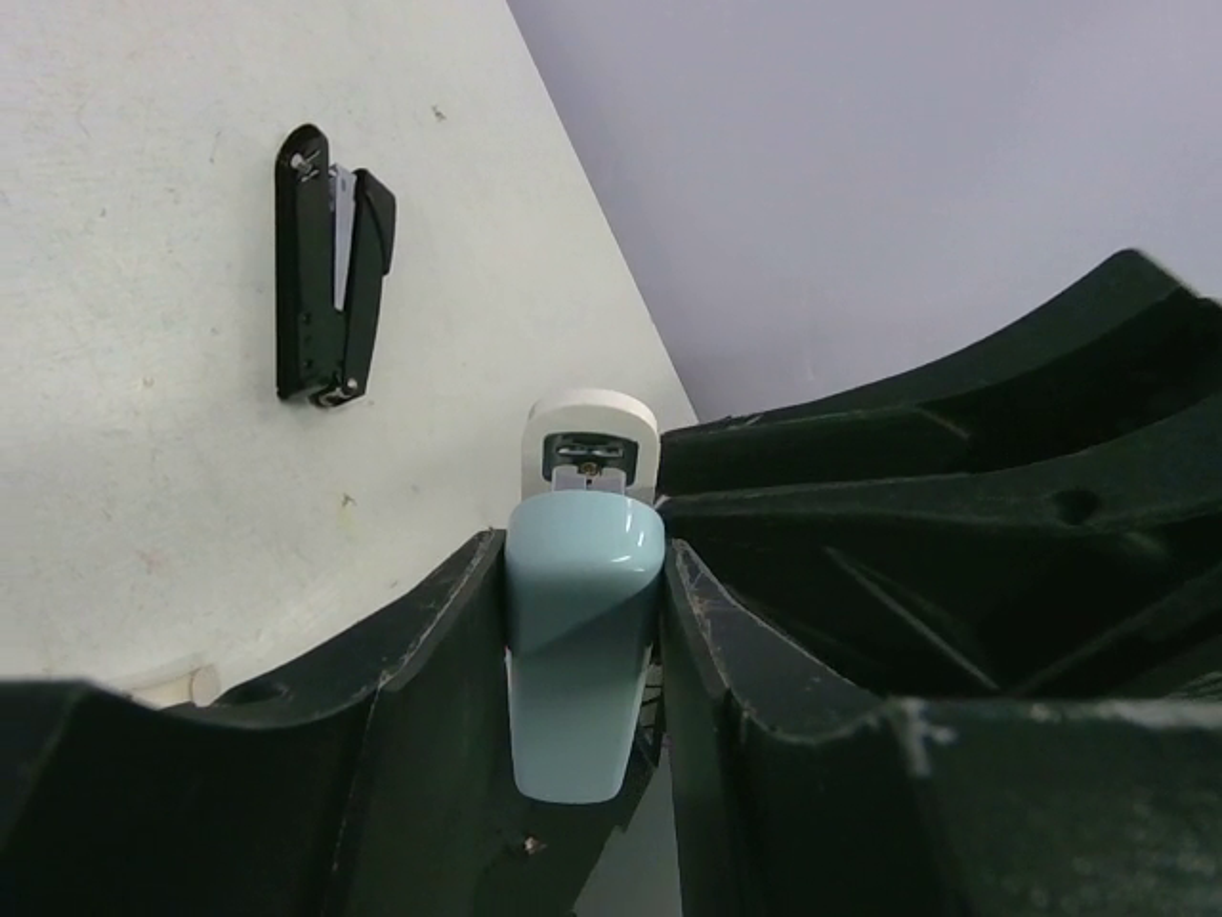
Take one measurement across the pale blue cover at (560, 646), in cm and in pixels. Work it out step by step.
True size ~ 2.5 cm
Edge pixels: (510, 646), (648, 646)
Size in pixels = 648 - 510 = 138 px
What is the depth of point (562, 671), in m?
0.142
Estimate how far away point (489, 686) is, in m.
0.130
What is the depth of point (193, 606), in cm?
30.7
